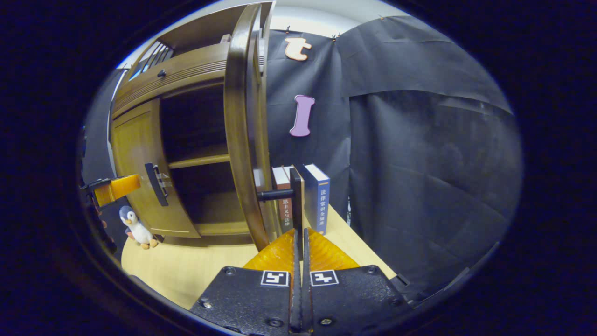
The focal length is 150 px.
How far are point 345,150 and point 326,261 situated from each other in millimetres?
1063

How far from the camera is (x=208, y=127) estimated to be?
21.67 inches

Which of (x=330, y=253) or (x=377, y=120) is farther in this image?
(x=377, y=120)

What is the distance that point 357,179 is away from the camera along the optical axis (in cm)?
99.9

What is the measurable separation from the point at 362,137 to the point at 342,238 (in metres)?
0.693

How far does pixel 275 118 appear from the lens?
905 millimetres

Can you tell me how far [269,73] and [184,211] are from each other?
3.184 feet

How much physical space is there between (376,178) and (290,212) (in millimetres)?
566

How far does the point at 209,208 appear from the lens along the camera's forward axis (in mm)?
561

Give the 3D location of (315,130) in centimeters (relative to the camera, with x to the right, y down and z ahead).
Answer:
(11.2, -32.1, 98.8)

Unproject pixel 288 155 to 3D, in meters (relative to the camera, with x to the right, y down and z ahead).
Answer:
(-0.078, -0.125, 1.024)

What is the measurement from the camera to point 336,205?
1.203 metres

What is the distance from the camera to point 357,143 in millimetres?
930

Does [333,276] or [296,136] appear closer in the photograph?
[333,276]

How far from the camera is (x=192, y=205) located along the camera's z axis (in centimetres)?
56.3

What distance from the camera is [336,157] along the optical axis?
1078 millimetres

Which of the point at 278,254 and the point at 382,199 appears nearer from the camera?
the point at 278,254

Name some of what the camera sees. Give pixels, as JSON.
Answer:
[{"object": "light wooden table", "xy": [186, 266]}, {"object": "toy penguin", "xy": [135, 226]}]
